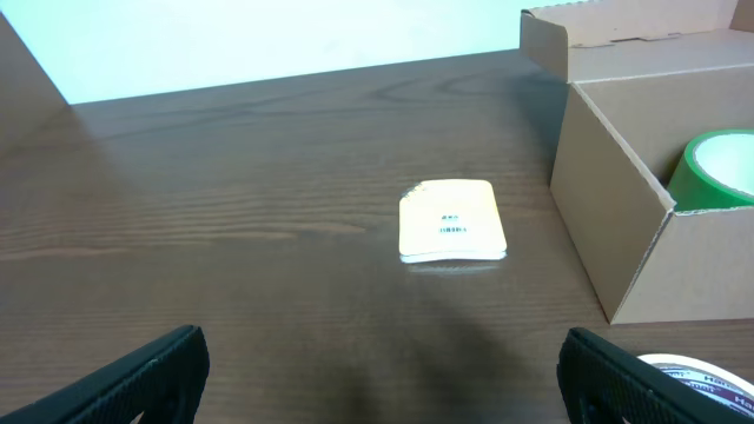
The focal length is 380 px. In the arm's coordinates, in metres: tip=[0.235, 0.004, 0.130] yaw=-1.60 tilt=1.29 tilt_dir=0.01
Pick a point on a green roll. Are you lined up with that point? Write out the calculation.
Green roll: pixel (710, 184)
Going straight down, the gripper lands: below the picture
Offset right in the picture ≈ 0.206 m
Offset up in the picture ≈ 0.148 m
Picture right, in the arm's axes = (cos(yaw), sin(yaw)) = (cos(-1.60), sin(-1.60)) = (-0.029, -1.000)
Picture up, in the arm's axes = (-sin(yaw), cos(yaw)) = (1.000, -0.029)
Move = offset right × picture right + offset up × picture up = 0.206 × (-0.029, -1.000) + 0.148 × (1.000, -0.029) = (0.142, -0.210) m
New position = tip + move = (0.235, 0.004) + (0.142, -0.210) = (0.377, -0.206) m
Distance to move = √(0.142² + (-0.210)²) = 0.254 m
Lined up (within 0.02 m)? 0.254 ≥ 0.02, so no
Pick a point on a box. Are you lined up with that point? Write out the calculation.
Box: pixel (653, 57)
Going straight down, the gripper lands: below the picture
Offset right in the picture ≈ 0.215 m
Offset up in the picture ≈ 0.264 m
Picture right, in the arm's axes = (cos(yaw), sin(yaw)) = (cos(-1.60), sin(-1.60)) = (-0.029, -1.000)
Picture up, in the arm's axes = (-sin(yaw), cos(yaw)) = (1.000, -0.029)
Move = offset right × picture right + offset up × picture up = 0.215 × (-0.029, -1.000) + 0.264 × (1.000, -0.029) = (0.258, -0.223) m
New position = tip + move = (0.235, 0.004) + (0.258, -0.223) = (0.493, -0.219) m
Distance to move = √(0.258² + (-0.223)²) = 0.341 m
Lined up (within 0.02 m)? 0.341 ≥ 0.02, so no
